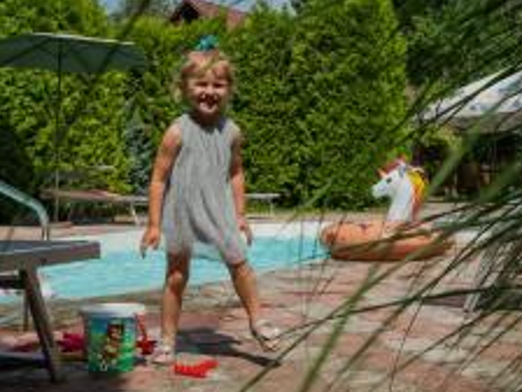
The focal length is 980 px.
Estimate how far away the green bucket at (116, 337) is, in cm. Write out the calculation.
Opposite edges: (112, 302), (112, 372)
Real size ≈ 26.0 cm
Size in pixels = 372 - 302 = 70 px
Distance = focal length · real size / size in pixels = 980 · 26.0 / 70 = 364.0 cm
